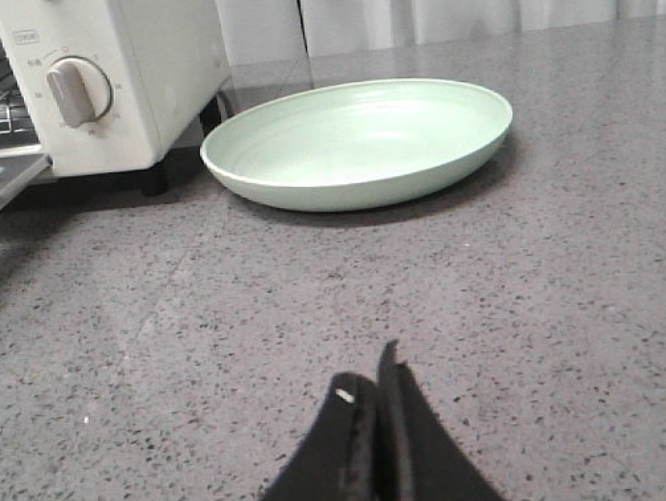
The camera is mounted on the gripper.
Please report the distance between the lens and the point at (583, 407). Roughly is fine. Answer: About 0.21 metres.
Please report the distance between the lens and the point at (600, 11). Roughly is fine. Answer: About 0.69 metres.
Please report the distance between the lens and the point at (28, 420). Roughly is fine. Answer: About 0.25 metres.
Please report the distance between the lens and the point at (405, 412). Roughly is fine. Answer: About 0.09 metres.
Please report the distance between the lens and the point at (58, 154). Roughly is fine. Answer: About 0.39 metres.
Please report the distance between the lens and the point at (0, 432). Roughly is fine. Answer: About 0.25 metres.
